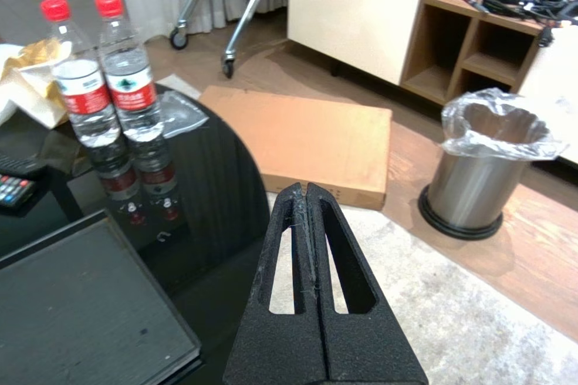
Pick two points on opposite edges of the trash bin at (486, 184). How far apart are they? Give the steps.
Actual span ≈ 38.7 cm
Edge pixels: (470, 239), (515, 94)
Span in pixels = √((515 − 470)² + (239 − 94)²) = 152 px
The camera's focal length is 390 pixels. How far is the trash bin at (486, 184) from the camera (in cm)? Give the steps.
Depth = focal length × actual span ÷ span in pixels = 390 × 38.7 ÷ 152 = 99.3 cm
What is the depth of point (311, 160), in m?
1.189
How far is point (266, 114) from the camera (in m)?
1.361
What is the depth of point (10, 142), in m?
0.624
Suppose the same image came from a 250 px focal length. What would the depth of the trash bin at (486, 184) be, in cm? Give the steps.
Depth = focal length × actual span ÷ span in pixels = 250 × 38.7 ÷ 152 = 63.7 cm
